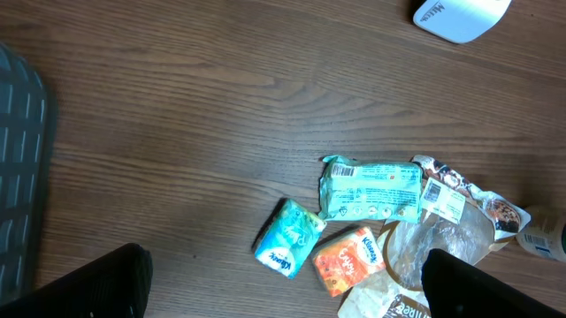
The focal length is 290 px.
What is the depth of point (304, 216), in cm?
31.4
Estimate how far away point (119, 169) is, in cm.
31.0
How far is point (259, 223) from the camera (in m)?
0.334
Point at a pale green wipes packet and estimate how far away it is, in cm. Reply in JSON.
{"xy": [370, 191], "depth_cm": 33.1}
